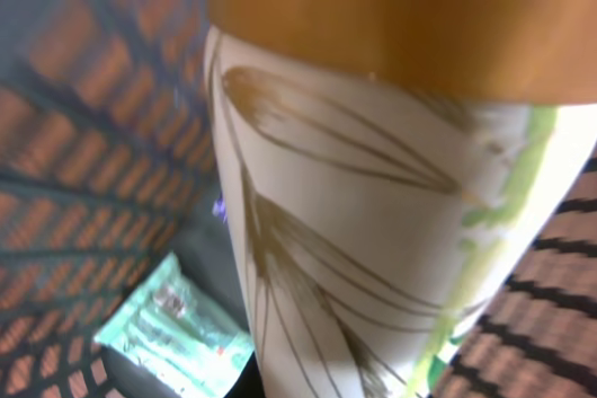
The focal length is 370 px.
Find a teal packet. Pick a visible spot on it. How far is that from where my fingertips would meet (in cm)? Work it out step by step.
Where the fingertips would meet: pixel (315, 333), depth ≈ 9.5 cm
Teal packet: pixel (171, 330), depth ≈ 28.9 cm
Forward = object depth − fingertip depth = 28.9 − 9.5 = 19.4 cm
Right of the fingertips ≈ -11.6 cm
Down from the fingertips ≈ 6.7 cm
Distance = √(forward² + right² + down²) = √(19.4² + (-11.6)² + 6.7²) = 23.6 cm
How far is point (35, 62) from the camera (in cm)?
11.5
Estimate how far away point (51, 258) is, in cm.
18.3
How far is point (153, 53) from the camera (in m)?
0.156
